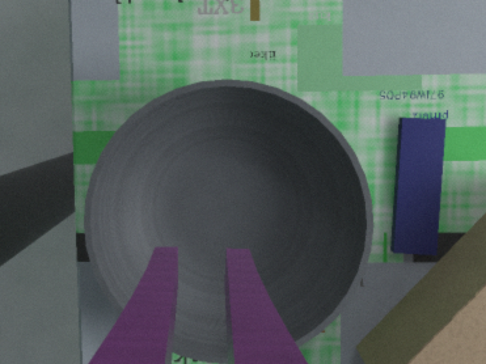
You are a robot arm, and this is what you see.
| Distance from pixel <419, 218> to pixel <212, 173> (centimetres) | 11 centimetres |
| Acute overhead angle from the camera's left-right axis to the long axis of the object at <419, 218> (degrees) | 87 degrees |
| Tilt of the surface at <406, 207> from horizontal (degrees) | 0 degrees |
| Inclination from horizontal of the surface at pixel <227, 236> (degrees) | 0 degrees |
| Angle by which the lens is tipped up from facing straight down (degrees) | 9 degrees |
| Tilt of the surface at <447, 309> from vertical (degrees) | 0 degrees |
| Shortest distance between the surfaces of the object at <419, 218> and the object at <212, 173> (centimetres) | 3 centimetres |
